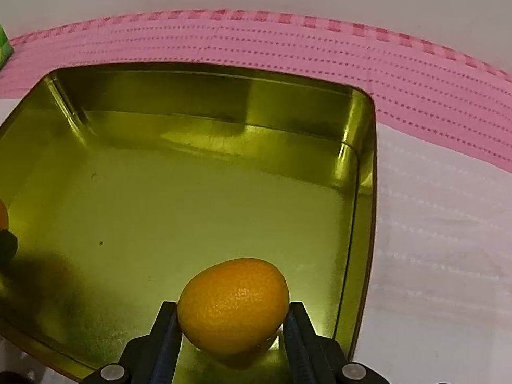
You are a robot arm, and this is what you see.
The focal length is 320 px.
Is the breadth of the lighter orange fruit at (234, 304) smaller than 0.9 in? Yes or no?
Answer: No.
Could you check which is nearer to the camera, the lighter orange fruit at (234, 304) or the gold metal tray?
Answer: lighter orange fruit
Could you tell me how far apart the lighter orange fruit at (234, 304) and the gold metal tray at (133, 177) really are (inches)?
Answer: 5.2
